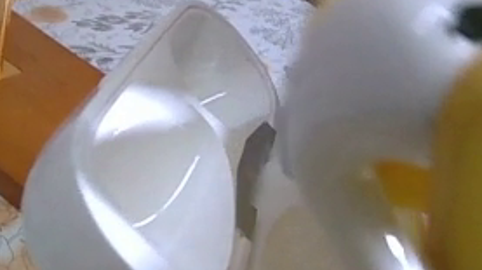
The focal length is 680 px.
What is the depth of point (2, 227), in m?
0.362
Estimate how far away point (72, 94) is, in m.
0.451
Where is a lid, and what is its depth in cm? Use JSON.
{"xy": [136, 237], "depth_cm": 5.4}
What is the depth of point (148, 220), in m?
0.061
